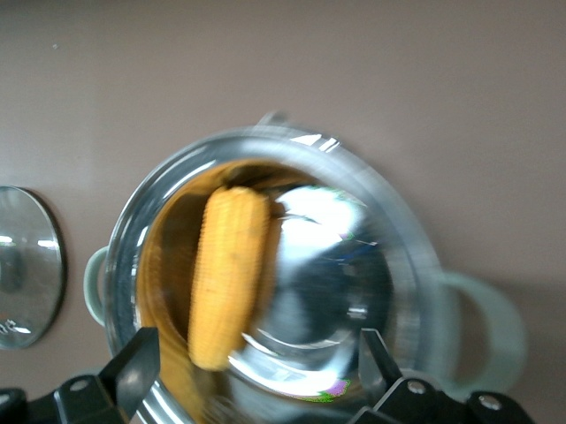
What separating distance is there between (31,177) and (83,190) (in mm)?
111

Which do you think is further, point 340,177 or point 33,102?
point 33,102

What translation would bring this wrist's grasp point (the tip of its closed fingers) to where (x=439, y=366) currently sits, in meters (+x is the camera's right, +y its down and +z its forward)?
(0.098, 0.027, 0.028)

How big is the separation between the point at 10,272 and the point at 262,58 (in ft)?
1.574

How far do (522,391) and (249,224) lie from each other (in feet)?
0.868

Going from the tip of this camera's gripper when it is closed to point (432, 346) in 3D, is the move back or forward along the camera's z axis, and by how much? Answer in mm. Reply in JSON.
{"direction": "forward", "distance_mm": 27}

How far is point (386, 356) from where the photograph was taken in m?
0.123

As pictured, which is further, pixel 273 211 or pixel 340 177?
pixel 273 211

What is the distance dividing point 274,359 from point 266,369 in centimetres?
1.2

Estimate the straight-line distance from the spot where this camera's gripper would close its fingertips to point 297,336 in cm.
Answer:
16.6

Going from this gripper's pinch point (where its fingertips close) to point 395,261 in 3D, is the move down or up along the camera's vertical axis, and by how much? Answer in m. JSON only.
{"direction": "up", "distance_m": 0.032}

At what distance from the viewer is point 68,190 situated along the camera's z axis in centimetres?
47.3

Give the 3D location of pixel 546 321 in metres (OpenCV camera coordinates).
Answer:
(0.211, 0.087, 0.274)

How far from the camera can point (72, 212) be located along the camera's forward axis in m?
0.469

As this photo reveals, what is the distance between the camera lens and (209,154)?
0.239 meters

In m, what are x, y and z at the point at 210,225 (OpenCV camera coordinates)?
(-0.065, 0.011, 0.295)

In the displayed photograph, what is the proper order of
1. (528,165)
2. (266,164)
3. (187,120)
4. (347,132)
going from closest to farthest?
1. (266,164)
2. (528,165)
3. (347,132)
4. (187,120)

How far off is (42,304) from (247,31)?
1.506 ft

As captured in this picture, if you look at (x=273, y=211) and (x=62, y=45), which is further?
(x=62, y=45)

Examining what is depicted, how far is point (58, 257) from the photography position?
46.8cm

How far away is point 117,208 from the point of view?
44.0 centimetres

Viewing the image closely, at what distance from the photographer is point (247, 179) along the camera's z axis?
28.5cm

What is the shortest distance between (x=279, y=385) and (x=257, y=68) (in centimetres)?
31.9

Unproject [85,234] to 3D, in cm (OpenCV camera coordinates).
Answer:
(-27.1, 2.9, 46.0)

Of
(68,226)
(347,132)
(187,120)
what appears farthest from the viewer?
(68,226)

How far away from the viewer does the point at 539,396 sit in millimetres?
275

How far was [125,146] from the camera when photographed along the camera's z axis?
0.437 meters
